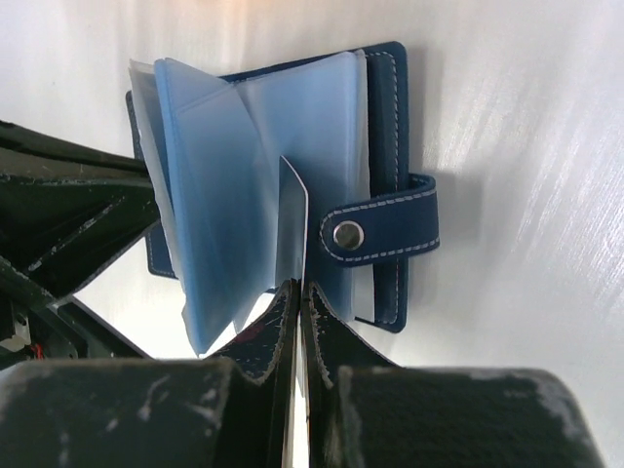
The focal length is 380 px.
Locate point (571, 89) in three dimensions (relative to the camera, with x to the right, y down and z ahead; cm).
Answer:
(7.5, -4.3, 10.9)

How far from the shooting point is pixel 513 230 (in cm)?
12.6

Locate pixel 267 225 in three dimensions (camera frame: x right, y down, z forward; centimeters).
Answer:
(-1.9, -0.5, 16.4)

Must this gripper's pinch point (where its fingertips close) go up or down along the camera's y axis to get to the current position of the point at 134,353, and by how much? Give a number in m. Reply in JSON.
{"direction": "down", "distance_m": 0.068}

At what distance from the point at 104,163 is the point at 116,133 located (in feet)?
0.257

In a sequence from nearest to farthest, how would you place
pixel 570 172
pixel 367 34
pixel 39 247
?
1. pixel 570 172
2. pixel 367 34
3. pixel 39 247

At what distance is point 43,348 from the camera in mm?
346

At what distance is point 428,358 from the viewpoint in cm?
15.4

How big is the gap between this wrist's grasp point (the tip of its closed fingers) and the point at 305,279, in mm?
10

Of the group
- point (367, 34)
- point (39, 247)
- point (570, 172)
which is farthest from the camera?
point (39, 247)

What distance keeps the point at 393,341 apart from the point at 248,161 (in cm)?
9.6

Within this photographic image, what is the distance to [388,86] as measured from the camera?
0.425 feet

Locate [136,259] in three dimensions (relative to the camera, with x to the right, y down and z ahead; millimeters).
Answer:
(-116, 15, 251)

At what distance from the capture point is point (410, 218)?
0.126 m

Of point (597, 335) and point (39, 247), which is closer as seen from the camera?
point (597, 335)

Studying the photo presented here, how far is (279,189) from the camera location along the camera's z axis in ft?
0.511

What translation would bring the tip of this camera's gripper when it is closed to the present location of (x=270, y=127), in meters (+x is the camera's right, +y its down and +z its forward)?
(-0.013, -0.064, 0.002)

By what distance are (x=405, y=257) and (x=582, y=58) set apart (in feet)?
0.262

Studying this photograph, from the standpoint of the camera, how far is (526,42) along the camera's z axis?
0.368 feet

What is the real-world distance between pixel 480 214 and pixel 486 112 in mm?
33

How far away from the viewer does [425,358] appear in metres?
0.155

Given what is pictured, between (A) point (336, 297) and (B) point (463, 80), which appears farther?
(A) point (336, 297)

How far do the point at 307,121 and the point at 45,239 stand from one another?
0.392 ft

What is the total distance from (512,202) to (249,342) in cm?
9.5

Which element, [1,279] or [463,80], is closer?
[463,80]

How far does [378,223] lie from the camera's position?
0.127 meters

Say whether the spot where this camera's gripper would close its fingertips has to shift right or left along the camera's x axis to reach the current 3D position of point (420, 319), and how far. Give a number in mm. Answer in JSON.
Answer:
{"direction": "right", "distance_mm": 47}
